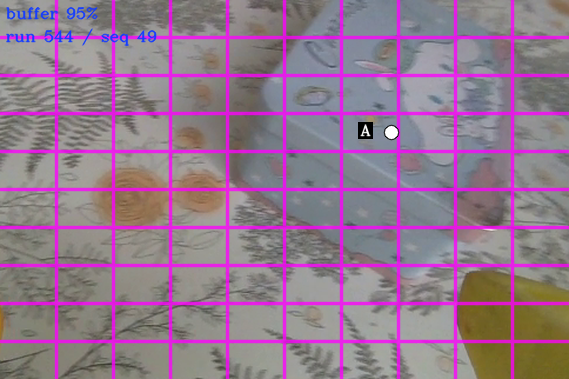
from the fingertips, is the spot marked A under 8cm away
No
